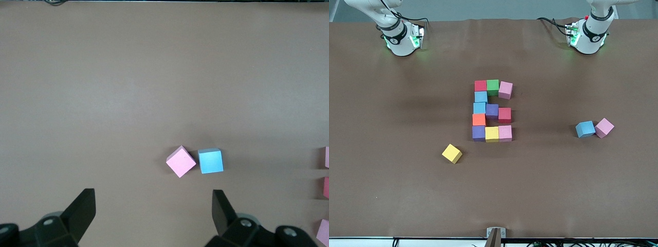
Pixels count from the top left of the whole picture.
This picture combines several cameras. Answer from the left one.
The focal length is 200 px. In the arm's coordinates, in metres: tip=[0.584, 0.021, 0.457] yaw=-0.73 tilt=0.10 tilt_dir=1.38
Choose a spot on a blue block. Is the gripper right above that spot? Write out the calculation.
Blue block: at (210, 161)
Spot straight below the gripper: (170, 144)
Error right in the picture: about 0.114 m
Error up in the picture: about -0.044 m
Picture right, in the arm's axes = (cos(yaw), sin(yaw)) = (cos(-0.73), sin(-0.73)) = (0.745, -0.667)
Picture up, in the arm's axes = (-sin(yaw), cos(yaw)) = (0.667, 0.745)
Move = error right * picture right + error up * picture up = 0.114 * (0.745, -0.667) + (-0.044) * (0.667, 0.745) = (0.056, -0.109) m
New position = tip + move = (0.584, 0.021) + (0.056, -0.109) = (0.640, -0.088) m
Length of the move = sqrt(0.056^2 + (-0.109)^2) = 0.123 m
Lined up (within 0.02 m)? 0.123 >= 0.02, so no
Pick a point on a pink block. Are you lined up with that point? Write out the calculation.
Pink block: at (181, 161)
Spot straight below the gripper: (170, 144)
Error right in the picture: about 0.031 m
Error up in the picture: about -0.042 m
Picture right, in the arm's axes = (cos(yaw), sin(yaw)) = (cos(-0.73), sin(-0.73)) = (0.745, -0.667)
Picture up, in the arm's axes = (-sin(yaw), cos(yaw)) = (0.667, 0.745)
Move = error right * picture right + error up * picture up = 0.031 * (0.745, -0.667) + (-0.042) * (0.667, 0.745) = (-0.005, -0.052) m
New position = tip + move = (0.584, 0.021) + (-0.005, -0.052) = (0.579, -0.031) m
Length of the move = sqrt((-0.005)^2 + (-0.052)^2) = 0.052 m
Lined up (within 0.02 m)? 0.052 >= 0.02, so no
